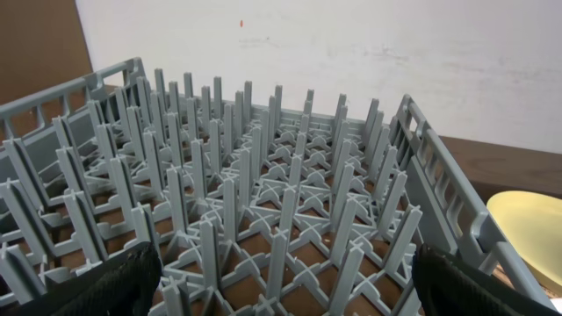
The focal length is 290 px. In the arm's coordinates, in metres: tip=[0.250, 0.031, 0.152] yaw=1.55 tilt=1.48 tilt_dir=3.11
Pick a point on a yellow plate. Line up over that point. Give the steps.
Yellow plate: pixel (525, 211)
Going straight down, the gripper lands: below the picture
Gap right in the picture ≈ 0.350 m
Gap up in the picture ≈ 0.230 m
Picture right, in the arm's axes = (cos(yaw), sin(yaw)) = (cos(1.55), sin(1.55)) = (0.021, 1.000)
Picture up, in the arm's axes = (-sin(yaw), cos(yaw)) = (-1.000, 0.021)
Move = gap right * picture right + gap up * picture up = 0.350 * (0.021, 1.000) + 0.230 * (-1.000, 0.021) = (-0.223, 0.355) m
New position = tip + move = (0.250, 0.031) + (-0.223, 0.355) = (0.027, 0.386) m
Distance to move = sqrt((-0.223)^2 + 0.355^2) = 0.419 m
Lined up already (within 0.02 m)? 0.419 >= 0.02, so no
